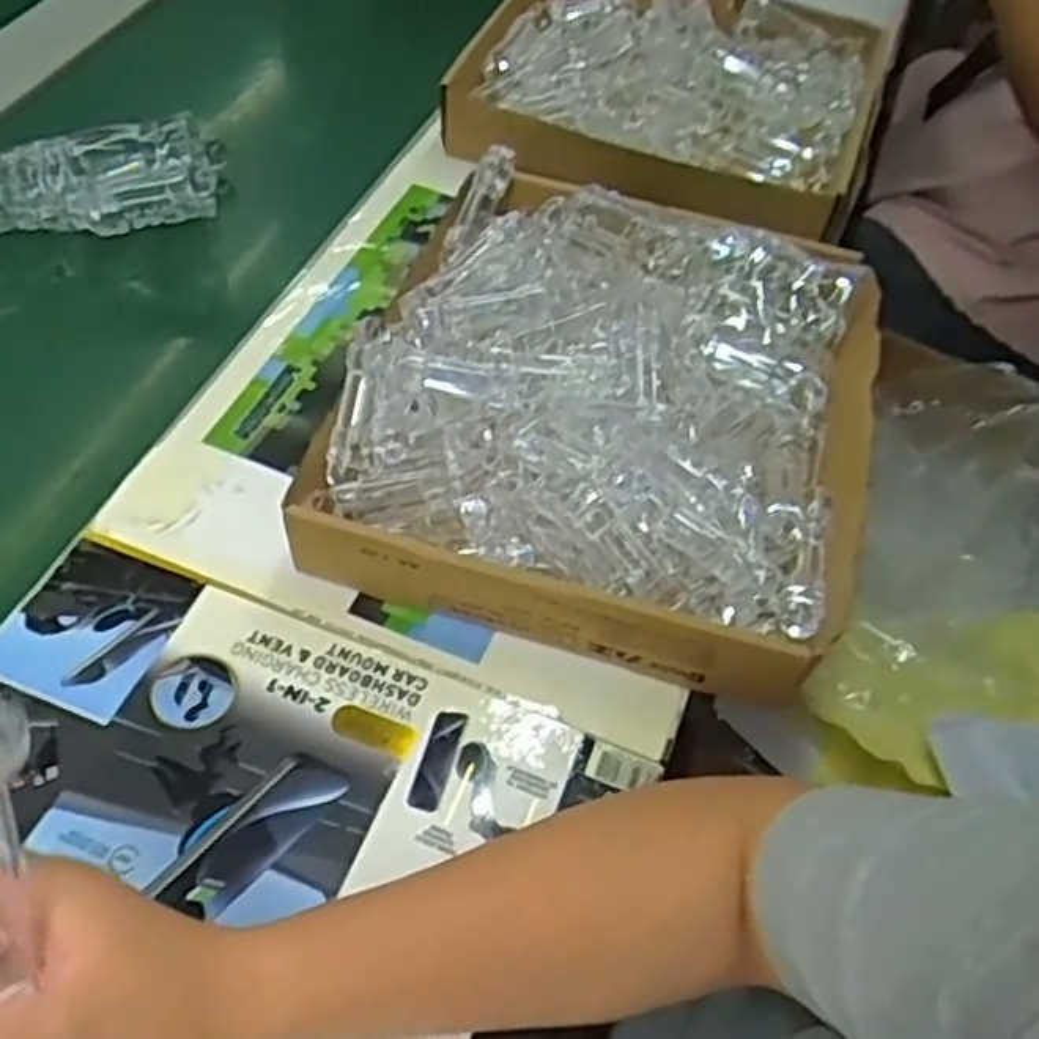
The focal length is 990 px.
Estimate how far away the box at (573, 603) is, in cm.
57.3
